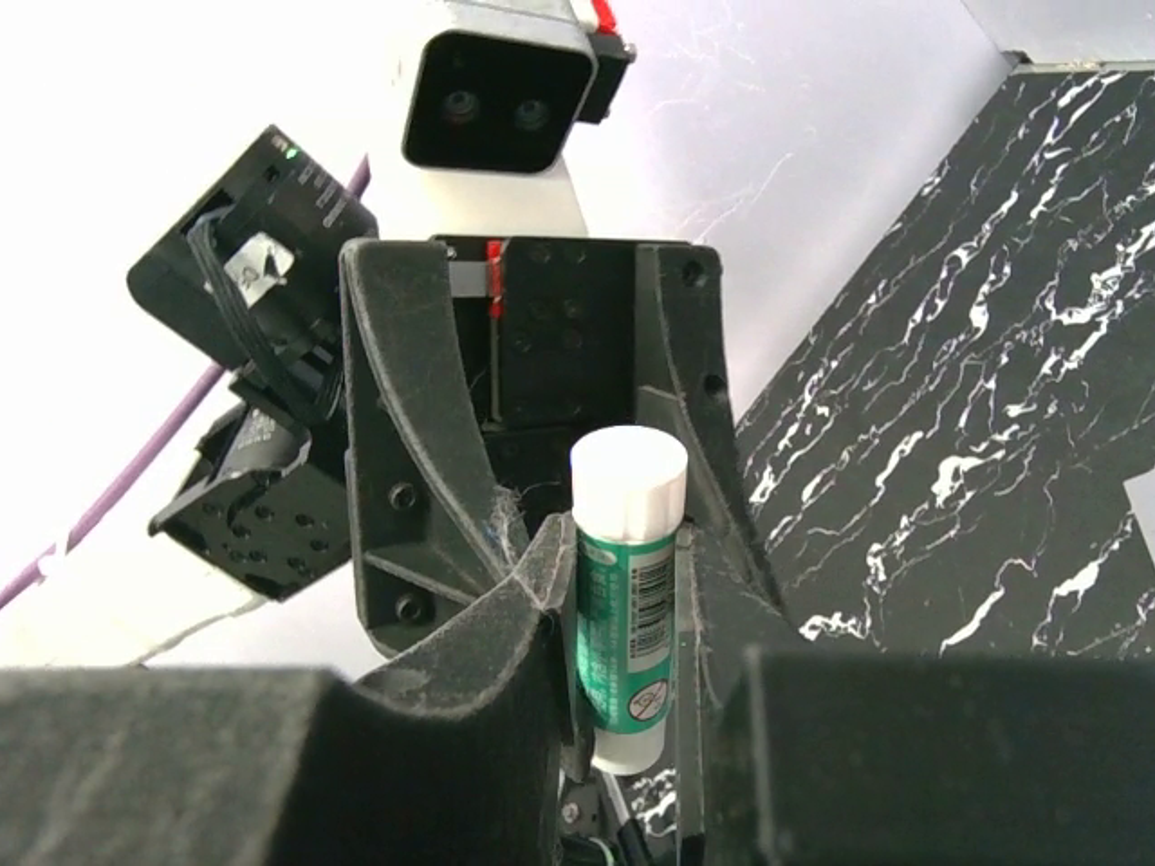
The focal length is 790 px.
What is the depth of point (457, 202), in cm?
20.4
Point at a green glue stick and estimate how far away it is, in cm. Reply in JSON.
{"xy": [627, 459], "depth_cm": 13.2}
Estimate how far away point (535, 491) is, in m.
0.211
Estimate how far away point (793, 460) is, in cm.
68.6
